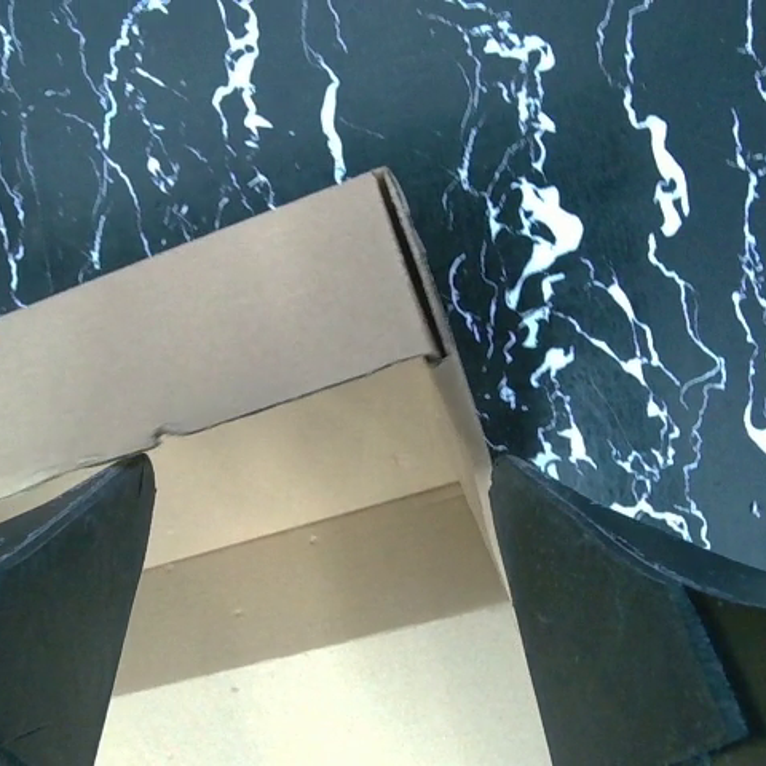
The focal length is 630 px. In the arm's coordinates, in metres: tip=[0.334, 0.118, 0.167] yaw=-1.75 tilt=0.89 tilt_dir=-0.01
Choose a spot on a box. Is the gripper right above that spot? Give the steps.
Box: pixel (323, 621)
Spot straight below the gripper: (383, 433)
Gap right in the image ~ -0.029 m
Gap up in the image ~ -0.087 m
Image right, in the arm's axes = (cos(yaw), sin(yaw)) = (cos(-1.75), sin(-1.75)) = (-0.178, -0.984)
Image up, in the arm's axes = (-sin(yaw), cos(yaw)) = (0.984, -0.178)
Move = gap right * image right + gap up * image up = -0.029 * (-0.178, -0.984) + (-0.087) * (0.984, -0.178) = (-0.080, 0.044) m
Goal = tip + move = (0.334, 0.118) + (-0.080, 0.044) = (0.254, 0.162) m
Length of the move = sqrt((-0.080)**2 + 0.044**2) = 0.091 m
Lined up (within 0.02 m)? 0.091 >= 0.02, so no
